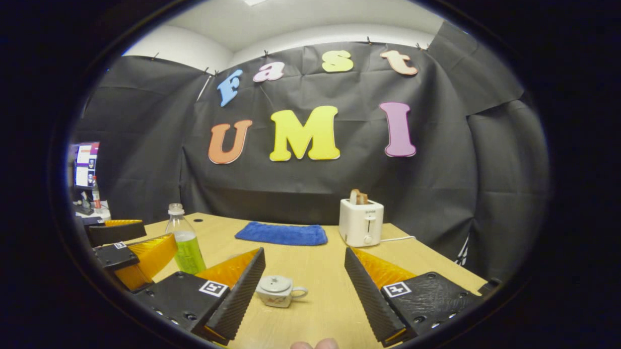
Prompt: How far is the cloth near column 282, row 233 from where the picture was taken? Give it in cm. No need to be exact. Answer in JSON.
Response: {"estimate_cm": 58}

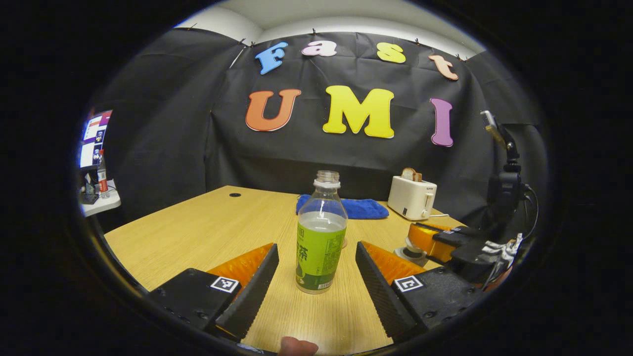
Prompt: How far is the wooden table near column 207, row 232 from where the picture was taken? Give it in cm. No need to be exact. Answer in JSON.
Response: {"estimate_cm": 30}

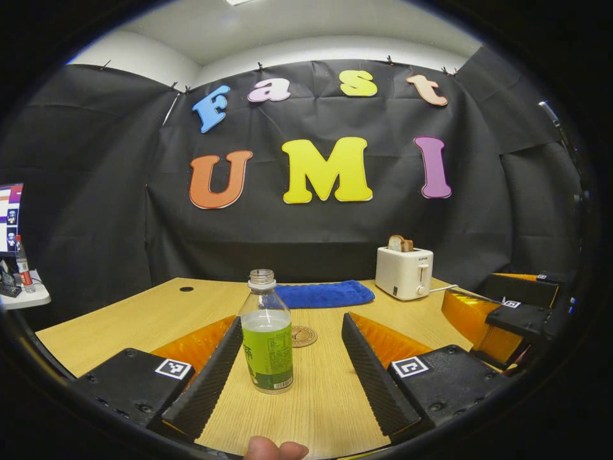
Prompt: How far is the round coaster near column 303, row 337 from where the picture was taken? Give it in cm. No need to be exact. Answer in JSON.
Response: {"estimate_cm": 35}

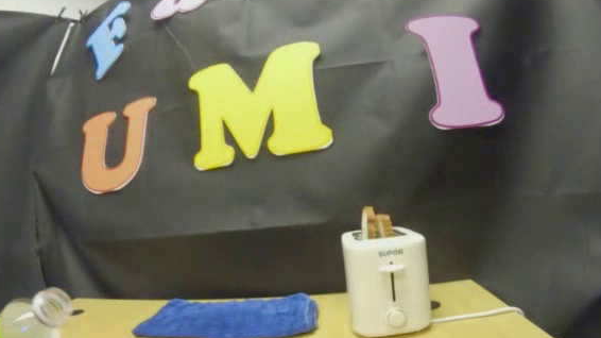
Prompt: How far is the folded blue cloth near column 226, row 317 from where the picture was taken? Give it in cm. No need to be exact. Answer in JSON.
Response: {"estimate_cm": 56}

